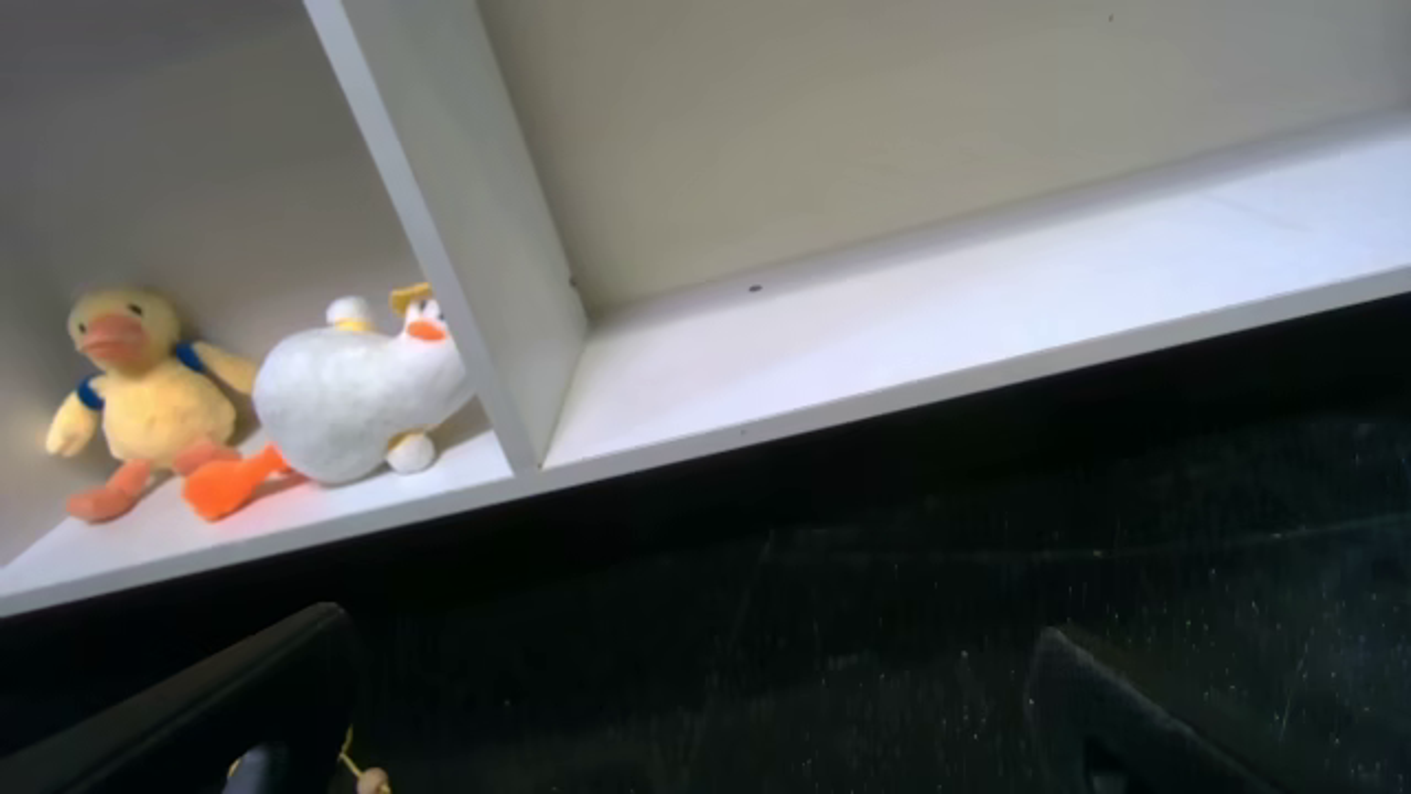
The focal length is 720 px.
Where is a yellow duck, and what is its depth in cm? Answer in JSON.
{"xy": [164, 409], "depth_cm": 41.2}
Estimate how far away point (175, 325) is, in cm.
43.2
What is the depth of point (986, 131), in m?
0.458
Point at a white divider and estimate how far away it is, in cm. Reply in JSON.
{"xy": [408, 45], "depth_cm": 29.1}
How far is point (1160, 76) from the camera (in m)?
0.449
